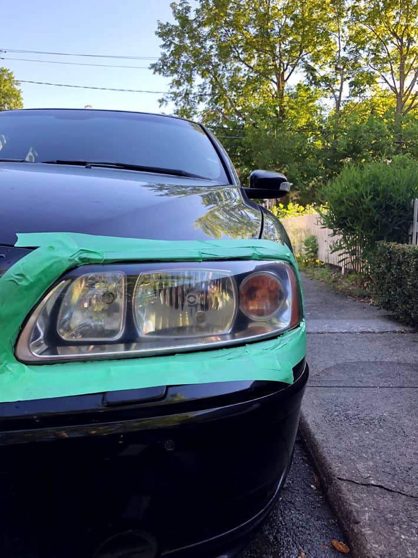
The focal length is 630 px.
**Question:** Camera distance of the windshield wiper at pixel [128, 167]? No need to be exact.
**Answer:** Measured from the camera, the windshield wiper at pixel [128, 167] is 2.25 m away.

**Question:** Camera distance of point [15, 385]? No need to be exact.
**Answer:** Measured from the camera, point [15, 385] is 1.63 m away.

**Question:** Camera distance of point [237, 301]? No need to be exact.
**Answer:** Measured from the camera, point [237, 301] is 1.75 m away.

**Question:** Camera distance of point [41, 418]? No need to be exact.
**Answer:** Measured from the camera, point [41, 418] is 1.62 m away.

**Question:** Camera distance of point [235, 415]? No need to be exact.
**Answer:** Measured from the camera, point [235, 415] is 1.68 m away.

